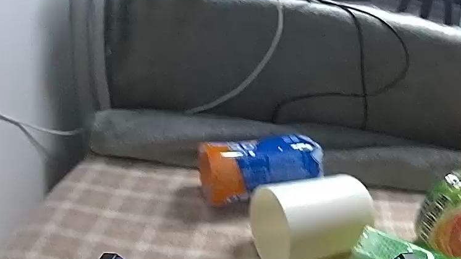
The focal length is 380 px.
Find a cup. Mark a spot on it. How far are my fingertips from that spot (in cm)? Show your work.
Where the fingertips would meet: at (258, 254), depth: about 13.1 cm
Cup: at (302, 222), depth: about 29.0 cm
Forward = object depth - fingertip depth = 29.0 - 13.1 = 15.9 cm
Right of the fingertips: about 3.3 cm
Down from the fingertips: about 1.7 cm
Total distance = sqrt(forward^2 + right^2 + down^2) = sqrt(15.9^2 + 3.3^2 + 1.7^2) = 16.3 cm
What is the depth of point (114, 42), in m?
0.437
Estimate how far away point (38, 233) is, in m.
0.320
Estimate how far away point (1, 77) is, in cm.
32.1
